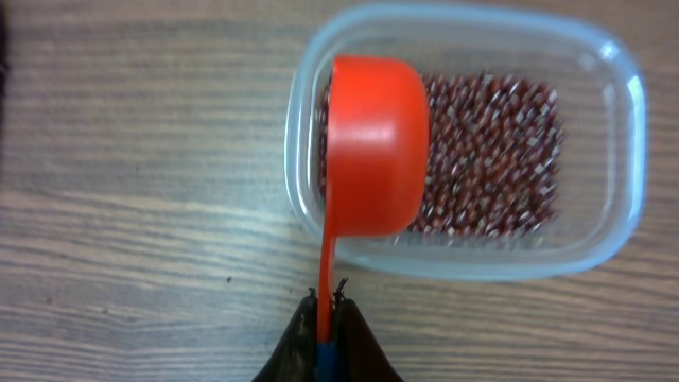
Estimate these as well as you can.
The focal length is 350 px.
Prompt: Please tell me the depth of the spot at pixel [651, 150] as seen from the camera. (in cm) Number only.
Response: 23.3

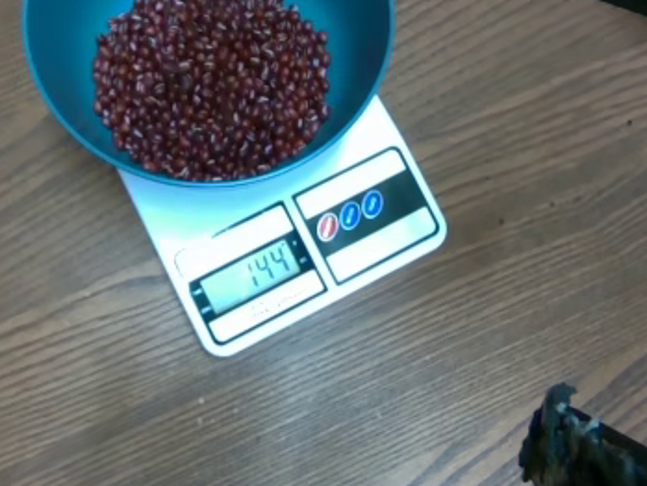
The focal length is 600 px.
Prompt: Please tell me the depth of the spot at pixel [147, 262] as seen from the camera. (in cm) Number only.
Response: 34.0

